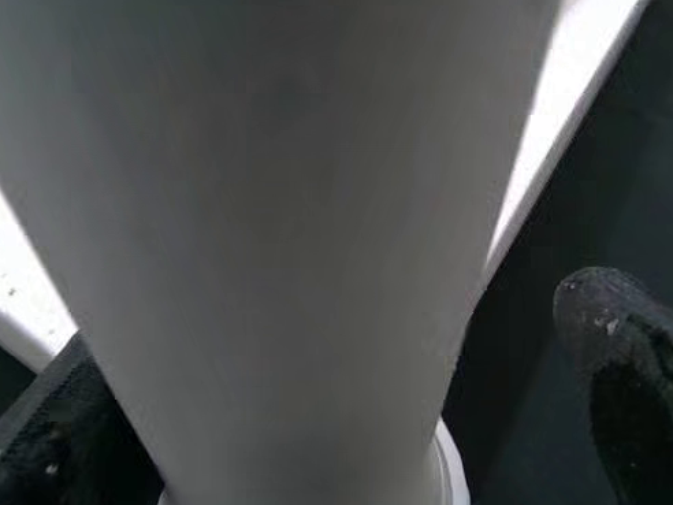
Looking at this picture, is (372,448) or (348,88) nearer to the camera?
(348,88)

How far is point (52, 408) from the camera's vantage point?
0.209 ft

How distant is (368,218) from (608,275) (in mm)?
56

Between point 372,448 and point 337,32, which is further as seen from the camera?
point 372,448

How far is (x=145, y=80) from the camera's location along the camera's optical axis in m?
0.040

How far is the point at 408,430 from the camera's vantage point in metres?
0.067

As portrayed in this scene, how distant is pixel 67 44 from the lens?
0.125 feet

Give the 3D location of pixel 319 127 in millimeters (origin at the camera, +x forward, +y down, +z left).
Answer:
(44, -10, 1)

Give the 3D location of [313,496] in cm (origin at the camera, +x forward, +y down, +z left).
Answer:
(6.4, 2.8, 0.3)

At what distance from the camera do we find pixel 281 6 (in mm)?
37

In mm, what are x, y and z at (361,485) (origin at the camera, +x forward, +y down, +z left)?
(65, 27, -3)

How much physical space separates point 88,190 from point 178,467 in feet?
0.119

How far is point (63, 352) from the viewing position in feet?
0.236

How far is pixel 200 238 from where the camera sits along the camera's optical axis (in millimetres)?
48

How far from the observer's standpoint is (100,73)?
1.56 inches

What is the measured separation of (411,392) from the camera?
0.063 m

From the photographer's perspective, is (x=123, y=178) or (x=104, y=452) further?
(x=104, y=452)

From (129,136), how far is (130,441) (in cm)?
4.2

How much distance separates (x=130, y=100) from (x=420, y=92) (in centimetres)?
2.3
